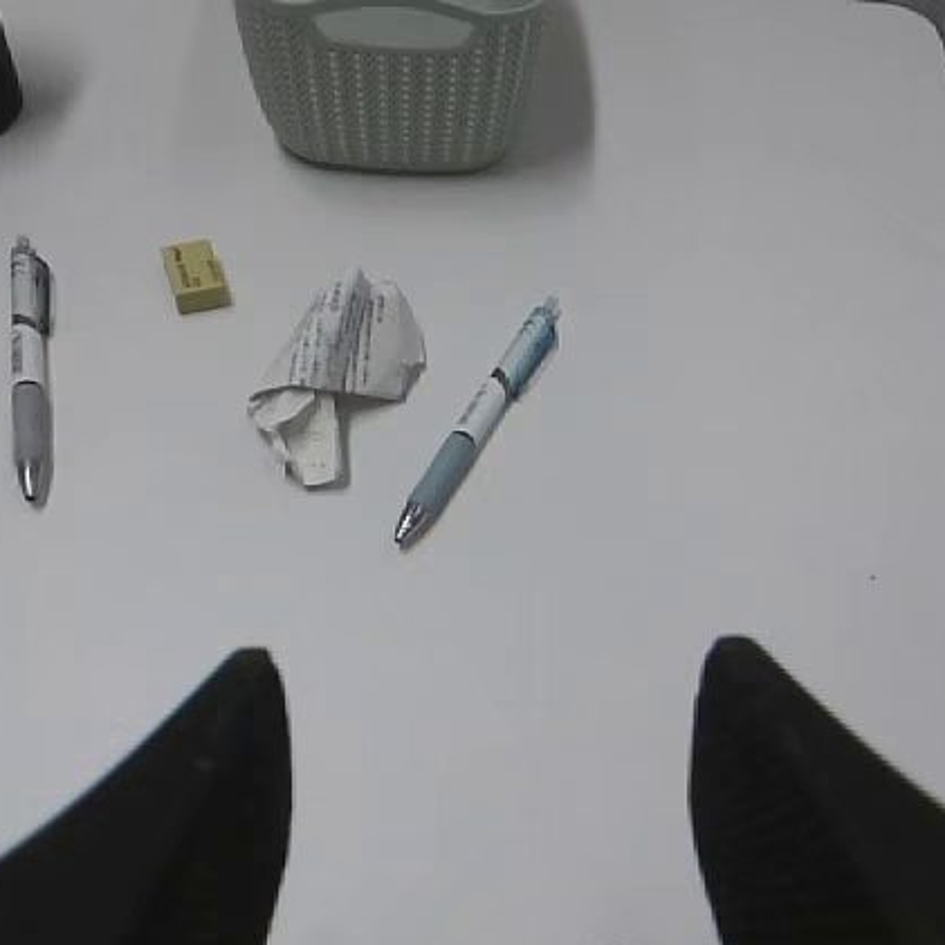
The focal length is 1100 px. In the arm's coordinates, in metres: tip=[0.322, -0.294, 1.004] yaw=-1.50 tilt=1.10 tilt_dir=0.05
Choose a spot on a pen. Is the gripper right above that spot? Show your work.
Pen: pixel (537, 337)
Going straight down, the gripper lands: below the picture
Offset right in the picture ≈ 0.032 m
Offset up in the picture ≈ 0.286 m
Picture right, in the arm's axes = (cos(yaw), sin(yaw)) = (cos(-1.50), sin(-1.50)) = (0.071, -0.997)
Picture up, in the arm's axes = (-sin(yaw), cos(yaw)) = (0.997, 0.071)
Move = offset right * picture right + offset up * picture up = 0.032 * (0.071, -0.997) + 0.286 * (0.997, 0.071) = (0.287, -0.012) m
Goal = tip + move = (0.322, -0.294) + (0.287, -0.012) = (0.609, -0.306) m
Length of the move = sqrt(0.287^2 + (-0.012)^2) = 0.287 m
Lined up (within 0.02 m)? 0.287 >= 0.02, so no
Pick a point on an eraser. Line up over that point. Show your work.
Eraser: pixel (194, 268)
Going straight down, the gripper lands: below the picture
Offset right in the picture ≈ -0.114 m
Offset up in the picture ≈ 0.318 m
Picture right, in the arm's axes = (cos(yaw), sin(yaw)) = (cos(-1.50), sin(-1.50)) = (0.071, -0.997)
Picture up, in the arm's axes = (-sin(yaw), cos(yaw)) = (0.997, 0.071)
Move = offset right * picture right + offset up * picture up = -0.114 * (0.071, -0.997) + 0.318 * (0.997, 0.071) = (0.309, 0.136) m
Goal = tip + move = (0.322, -0.294) + (0.309, 0.136) = (0.631, -0.158) m
Length of the move = sqrt(0.309^2 + 0.136^2) = 0.338 m
Lined up before the move (within 0.02 m)? 0.338 >= 0.02, so no
